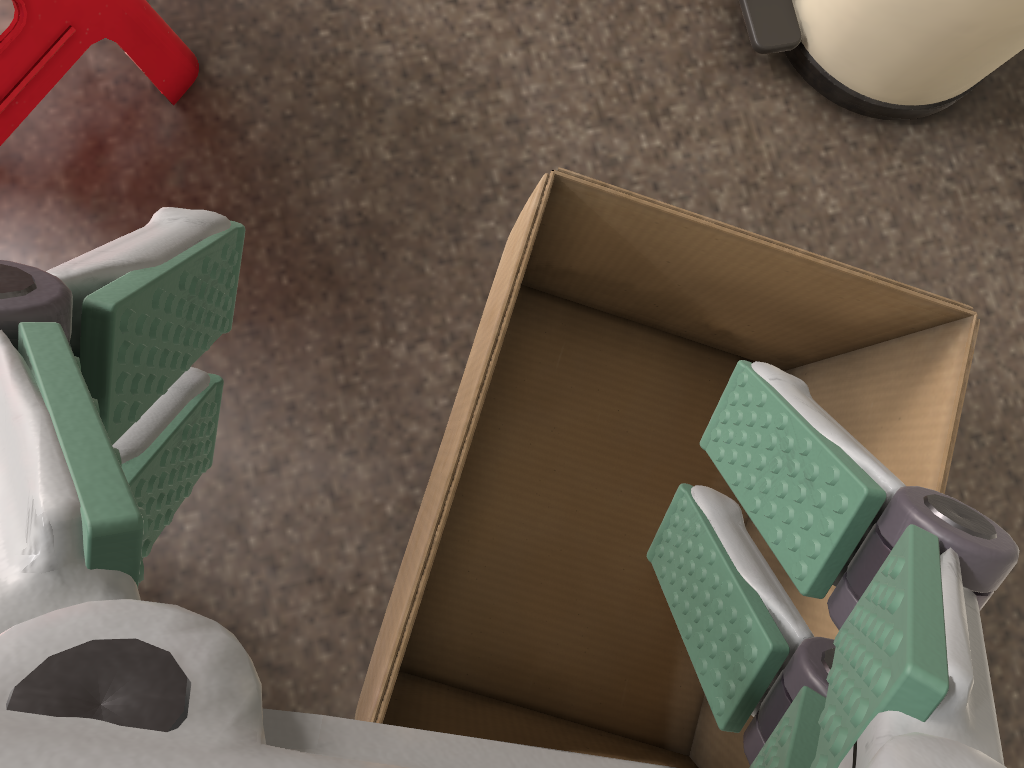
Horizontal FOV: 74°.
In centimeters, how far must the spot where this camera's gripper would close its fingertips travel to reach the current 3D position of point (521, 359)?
50.2

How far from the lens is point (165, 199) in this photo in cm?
62.2

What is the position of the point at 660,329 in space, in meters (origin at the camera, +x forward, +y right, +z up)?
(0.643, 0.141, 0.052)

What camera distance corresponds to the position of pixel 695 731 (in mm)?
601

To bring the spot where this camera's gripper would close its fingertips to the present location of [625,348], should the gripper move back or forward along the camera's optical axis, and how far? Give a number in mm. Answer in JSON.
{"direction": "forward", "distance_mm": 512}

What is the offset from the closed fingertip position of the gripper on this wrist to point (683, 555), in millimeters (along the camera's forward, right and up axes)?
(9, 42, -26)

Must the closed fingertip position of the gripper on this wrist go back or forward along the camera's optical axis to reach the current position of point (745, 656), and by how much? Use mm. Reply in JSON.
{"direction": "back", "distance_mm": 19}

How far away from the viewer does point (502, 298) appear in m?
0.403

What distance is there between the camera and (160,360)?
9.4 cm

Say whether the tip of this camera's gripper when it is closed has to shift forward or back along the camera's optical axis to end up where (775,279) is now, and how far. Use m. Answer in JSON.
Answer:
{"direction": "forward", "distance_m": 0.325}

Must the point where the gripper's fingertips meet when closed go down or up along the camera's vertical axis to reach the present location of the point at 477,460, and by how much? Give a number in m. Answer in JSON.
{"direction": "down", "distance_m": 0.061}

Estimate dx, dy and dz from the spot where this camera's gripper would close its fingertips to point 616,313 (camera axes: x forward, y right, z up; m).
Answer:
(0.507, 0.106, 0.075)

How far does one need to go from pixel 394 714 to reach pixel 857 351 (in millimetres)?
447

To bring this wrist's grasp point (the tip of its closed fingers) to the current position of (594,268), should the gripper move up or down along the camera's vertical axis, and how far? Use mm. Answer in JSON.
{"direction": "up", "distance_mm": 100}

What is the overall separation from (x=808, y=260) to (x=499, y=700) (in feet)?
1.437

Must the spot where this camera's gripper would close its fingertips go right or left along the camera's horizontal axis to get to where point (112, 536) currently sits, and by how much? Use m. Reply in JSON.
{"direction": "left", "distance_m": 0.021}

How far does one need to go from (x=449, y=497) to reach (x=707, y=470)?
0.338 meters

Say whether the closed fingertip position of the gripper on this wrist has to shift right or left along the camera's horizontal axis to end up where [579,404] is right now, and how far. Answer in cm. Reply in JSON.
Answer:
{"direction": "right", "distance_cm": 7.0}

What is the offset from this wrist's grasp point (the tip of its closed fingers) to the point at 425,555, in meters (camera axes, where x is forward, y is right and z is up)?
(0.242, -0.040, -0.085)

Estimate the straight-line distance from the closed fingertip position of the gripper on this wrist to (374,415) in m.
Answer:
0.501
